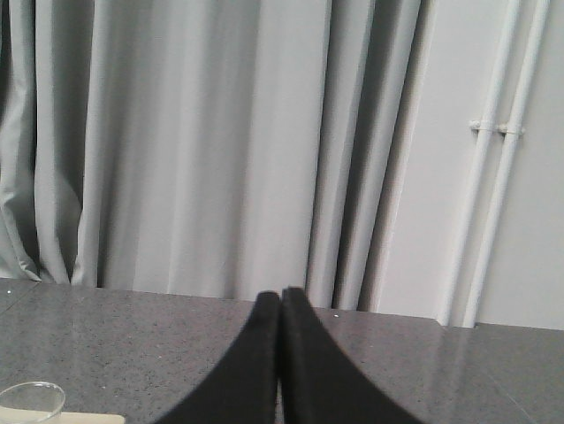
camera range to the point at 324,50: 66.4 centimetres.
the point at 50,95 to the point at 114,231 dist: 23.1 centimetres.
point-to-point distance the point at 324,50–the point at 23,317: 57.5 centimetres.
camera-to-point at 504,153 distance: 71.9 centimetres.
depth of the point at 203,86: 66.2 centimetres.
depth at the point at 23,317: 59.6 centimetres.
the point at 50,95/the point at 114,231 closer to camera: The point at 50,95.
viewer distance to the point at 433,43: 68.0 centimetres.
